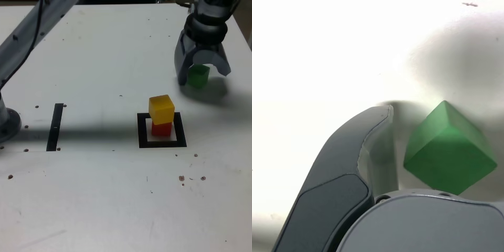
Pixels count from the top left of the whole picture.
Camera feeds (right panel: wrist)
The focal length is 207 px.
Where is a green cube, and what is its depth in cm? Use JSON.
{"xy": [450, 150], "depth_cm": 11.1}
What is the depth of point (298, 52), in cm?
14.7
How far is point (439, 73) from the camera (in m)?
0.14
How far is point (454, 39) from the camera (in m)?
0.13
